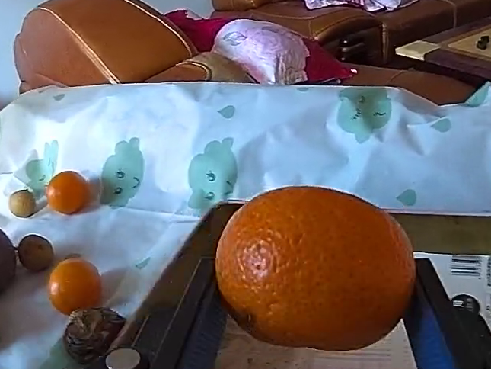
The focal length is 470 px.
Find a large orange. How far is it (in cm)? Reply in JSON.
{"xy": [316, 269], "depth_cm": 9.4}
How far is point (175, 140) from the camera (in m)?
0.38
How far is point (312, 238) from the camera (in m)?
0.10
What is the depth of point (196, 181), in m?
0.36
